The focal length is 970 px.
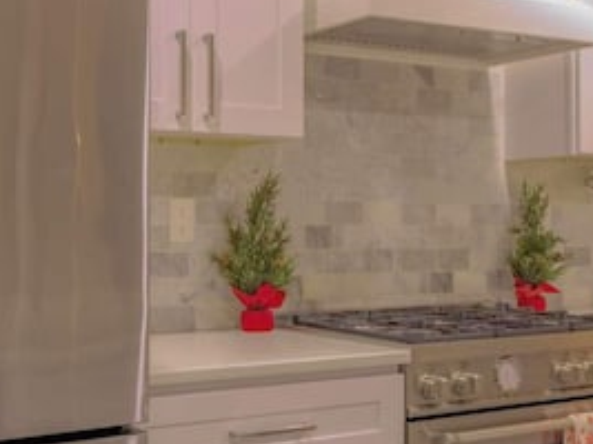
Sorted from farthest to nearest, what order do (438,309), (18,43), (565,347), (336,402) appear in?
(438,309)
(565,347)
(336,402)
(18,43)

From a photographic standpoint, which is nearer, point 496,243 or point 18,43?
point 18,43

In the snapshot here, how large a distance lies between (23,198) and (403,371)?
1.11 metres

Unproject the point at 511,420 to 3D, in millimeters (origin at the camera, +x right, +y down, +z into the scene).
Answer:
(537, 501, 2511)

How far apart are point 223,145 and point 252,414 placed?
3.14 ft

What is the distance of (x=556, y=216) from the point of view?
3637 mm

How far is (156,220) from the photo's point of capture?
2651 mm

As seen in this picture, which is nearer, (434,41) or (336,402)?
(336,402)

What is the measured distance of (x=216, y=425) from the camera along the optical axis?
6.67ft

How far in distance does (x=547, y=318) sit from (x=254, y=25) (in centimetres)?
120

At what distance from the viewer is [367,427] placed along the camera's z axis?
2270 mm

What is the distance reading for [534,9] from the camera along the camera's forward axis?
2.77m

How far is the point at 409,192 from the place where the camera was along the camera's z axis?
3.19 meters

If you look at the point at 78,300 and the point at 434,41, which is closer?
the point at 78,300

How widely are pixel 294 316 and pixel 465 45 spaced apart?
3.30 feet

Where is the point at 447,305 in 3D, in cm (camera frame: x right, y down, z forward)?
(49, 27, 324)

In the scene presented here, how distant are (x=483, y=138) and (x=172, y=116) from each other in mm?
1420

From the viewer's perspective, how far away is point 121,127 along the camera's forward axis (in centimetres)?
167

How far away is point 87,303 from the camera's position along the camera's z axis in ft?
5.33

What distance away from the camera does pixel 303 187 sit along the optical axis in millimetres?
2942

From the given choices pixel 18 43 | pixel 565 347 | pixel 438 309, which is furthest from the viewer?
pixel 438 309

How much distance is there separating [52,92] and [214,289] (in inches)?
49.3

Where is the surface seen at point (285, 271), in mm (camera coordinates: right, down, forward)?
(-34, 140, 2718)
